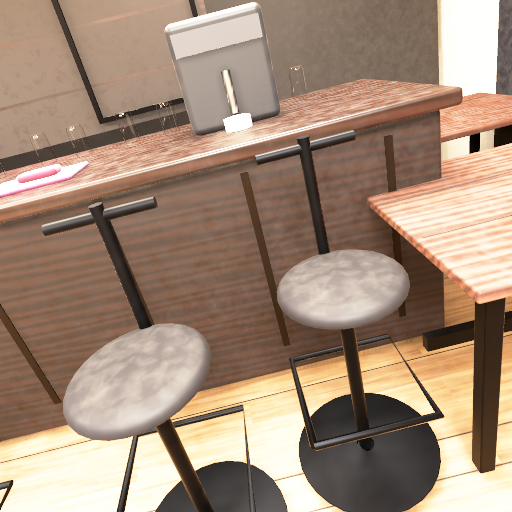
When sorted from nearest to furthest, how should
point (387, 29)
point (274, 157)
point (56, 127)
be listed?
point (274, 157), point (56, 127), point (387, 29)

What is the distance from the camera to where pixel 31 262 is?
148.5 cm

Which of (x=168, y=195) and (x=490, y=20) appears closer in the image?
(x=168, y=195)

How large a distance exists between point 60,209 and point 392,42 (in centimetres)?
290.1

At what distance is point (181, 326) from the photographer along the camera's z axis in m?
1.058

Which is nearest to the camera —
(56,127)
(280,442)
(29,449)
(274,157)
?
(274,157)

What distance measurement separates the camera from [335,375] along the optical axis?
1.749 meters

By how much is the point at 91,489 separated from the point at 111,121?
6.496 feet

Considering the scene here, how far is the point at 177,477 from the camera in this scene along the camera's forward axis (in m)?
1.485

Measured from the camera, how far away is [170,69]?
2.365 metres

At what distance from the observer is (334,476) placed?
1.321m

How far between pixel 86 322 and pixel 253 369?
2.455 feet

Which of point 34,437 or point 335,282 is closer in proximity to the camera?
point 335,282

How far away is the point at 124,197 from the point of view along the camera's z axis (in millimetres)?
1414

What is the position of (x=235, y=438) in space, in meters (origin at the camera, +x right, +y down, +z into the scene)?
(-0.081, 0.725, 1.579)

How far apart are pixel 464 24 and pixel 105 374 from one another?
3.325 m

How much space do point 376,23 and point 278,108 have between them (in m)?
2.032

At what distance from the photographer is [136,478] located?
59.91 inches

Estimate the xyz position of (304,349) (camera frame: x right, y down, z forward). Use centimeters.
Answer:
(21.9, 42.2, 179.2)

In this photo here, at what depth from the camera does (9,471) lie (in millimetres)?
1695

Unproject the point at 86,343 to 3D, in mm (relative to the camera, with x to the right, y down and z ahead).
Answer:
(-709, 366, 1663)

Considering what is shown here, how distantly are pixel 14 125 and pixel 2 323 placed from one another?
142.1cm

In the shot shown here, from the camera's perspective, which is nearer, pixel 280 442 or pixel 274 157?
pixel 274 157
